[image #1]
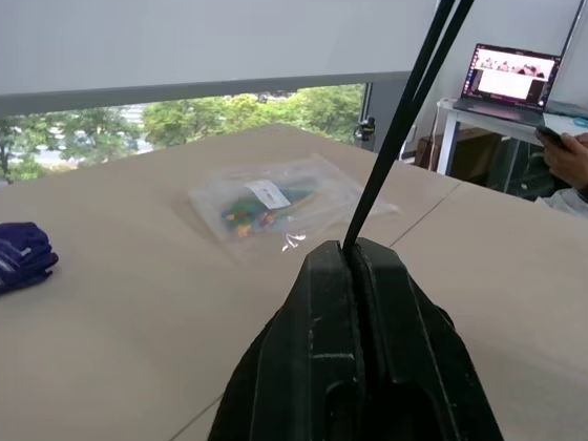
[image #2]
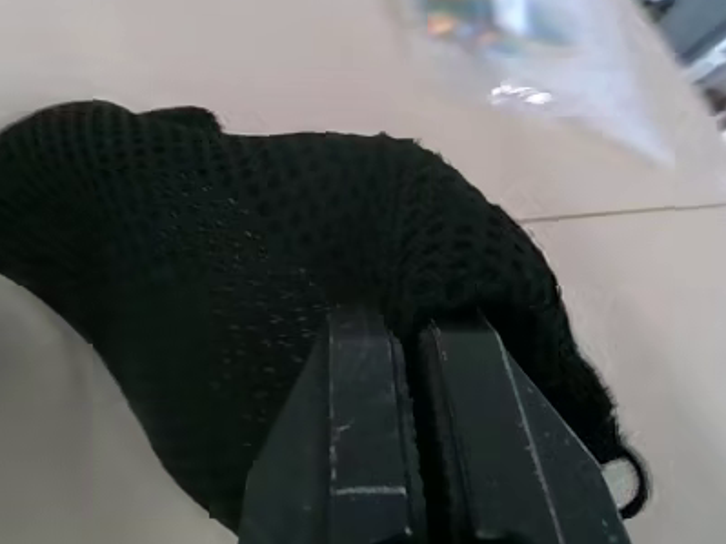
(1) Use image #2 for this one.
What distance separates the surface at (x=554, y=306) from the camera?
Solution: Approximately 9.7 centimetres
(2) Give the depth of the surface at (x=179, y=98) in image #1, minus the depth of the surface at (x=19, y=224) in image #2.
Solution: 66.6 centimetres
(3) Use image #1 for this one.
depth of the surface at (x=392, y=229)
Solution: Approximately 46.1 centimetres
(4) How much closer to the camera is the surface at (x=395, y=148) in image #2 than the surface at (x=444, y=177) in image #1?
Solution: 52.7 centimetres
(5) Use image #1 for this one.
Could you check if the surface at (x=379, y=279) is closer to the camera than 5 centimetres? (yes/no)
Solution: No
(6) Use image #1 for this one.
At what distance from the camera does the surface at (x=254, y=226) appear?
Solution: Approximately 41.4 centimetres
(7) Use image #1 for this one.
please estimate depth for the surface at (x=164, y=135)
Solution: Approximately 87.5 centimetres
